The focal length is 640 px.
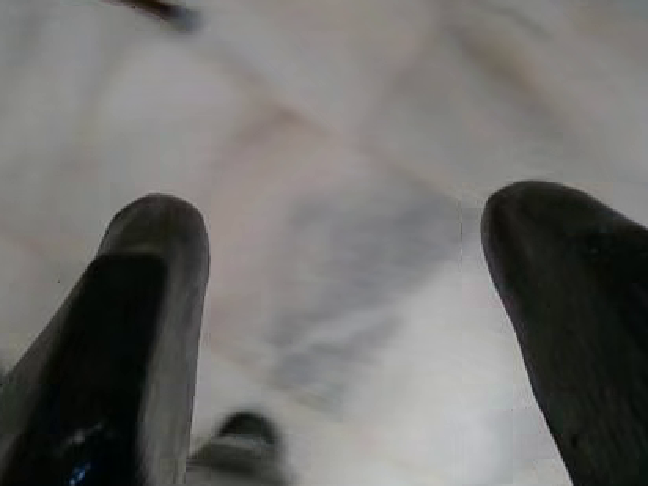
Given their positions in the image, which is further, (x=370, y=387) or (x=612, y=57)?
(x=612, y=57)

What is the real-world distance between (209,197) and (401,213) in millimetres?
195

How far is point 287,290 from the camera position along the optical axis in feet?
2.065

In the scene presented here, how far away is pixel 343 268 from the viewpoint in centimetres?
63.7

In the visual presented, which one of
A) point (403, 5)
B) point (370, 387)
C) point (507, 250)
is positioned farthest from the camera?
point (403, 5)

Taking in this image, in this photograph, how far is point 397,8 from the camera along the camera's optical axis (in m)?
0.740

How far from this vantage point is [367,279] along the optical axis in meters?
0.637

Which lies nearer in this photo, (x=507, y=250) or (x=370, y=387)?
(x=507, y=250)

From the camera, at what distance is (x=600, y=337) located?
73 millimetres

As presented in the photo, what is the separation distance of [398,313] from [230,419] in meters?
0.191

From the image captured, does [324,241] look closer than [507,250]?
No

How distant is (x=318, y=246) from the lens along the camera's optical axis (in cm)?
63.7

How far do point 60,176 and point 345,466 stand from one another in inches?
16.06

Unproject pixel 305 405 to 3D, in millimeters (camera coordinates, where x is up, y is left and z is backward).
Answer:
(-153, 18, -617)

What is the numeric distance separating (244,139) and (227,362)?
0.228 m

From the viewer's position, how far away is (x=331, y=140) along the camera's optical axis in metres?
0.665

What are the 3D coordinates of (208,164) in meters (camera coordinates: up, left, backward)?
(0.081, 0.119, -0.646)

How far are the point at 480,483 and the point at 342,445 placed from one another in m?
0.132

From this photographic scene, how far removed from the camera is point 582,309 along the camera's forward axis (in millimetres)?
77

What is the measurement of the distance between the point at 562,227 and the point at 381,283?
0.556 meters

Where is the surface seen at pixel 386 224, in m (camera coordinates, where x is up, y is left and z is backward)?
(0.020, -0.061, -0.649)

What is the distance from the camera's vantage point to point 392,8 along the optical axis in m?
0.739

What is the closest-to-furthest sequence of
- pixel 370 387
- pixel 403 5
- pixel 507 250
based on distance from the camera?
1. pixel 507 250
2. pixel 370 387
3. pixel 403 5
